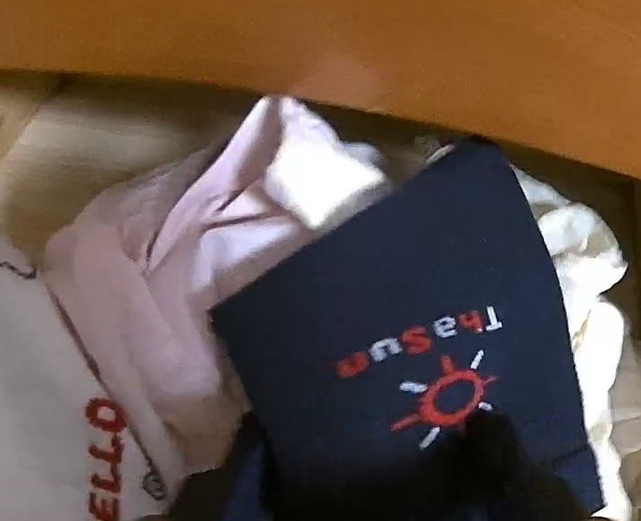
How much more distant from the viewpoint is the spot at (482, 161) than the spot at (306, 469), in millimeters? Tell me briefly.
22mm.
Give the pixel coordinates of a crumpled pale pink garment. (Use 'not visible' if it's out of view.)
(180, 260)
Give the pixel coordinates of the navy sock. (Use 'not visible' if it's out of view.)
(412, 366)
